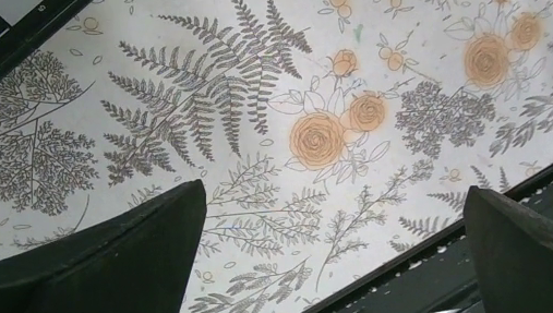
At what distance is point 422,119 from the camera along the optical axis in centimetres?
34.2

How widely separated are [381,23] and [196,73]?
0.132 meters

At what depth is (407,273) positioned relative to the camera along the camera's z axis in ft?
1.194

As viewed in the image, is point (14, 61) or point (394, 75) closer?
point (14, 61)

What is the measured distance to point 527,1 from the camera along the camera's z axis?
1.111ft

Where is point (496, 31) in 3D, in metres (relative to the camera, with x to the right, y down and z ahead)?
(0.170, -0.097, 0.339)

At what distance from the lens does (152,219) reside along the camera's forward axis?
0.118 metres

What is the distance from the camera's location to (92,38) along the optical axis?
0.964ft

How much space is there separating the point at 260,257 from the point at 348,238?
0.067 meters

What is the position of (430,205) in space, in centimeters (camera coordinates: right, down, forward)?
(12.1, 3.9, 35.7)

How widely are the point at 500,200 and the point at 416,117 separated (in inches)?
9.05

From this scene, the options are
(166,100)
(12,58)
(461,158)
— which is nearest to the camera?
(12,58)

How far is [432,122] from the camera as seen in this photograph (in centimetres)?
34.4

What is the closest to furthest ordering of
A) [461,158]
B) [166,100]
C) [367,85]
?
[166,100], [367,85], [461,158]

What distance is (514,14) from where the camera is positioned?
339 mm

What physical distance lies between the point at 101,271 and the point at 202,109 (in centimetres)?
22.5

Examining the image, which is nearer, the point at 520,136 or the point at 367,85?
the point at 367,85

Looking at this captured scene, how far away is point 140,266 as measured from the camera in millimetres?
112

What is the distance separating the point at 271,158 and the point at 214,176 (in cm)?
4.0

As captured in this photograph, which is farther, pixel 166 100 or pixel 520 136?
pixel 520 136

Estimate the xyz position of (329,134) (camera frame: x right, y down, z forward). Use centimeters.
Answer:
(3.9, -1.6, 33.2)

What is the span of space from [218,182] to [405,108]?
0.144 m

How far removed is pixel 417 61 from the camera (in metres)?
0.333
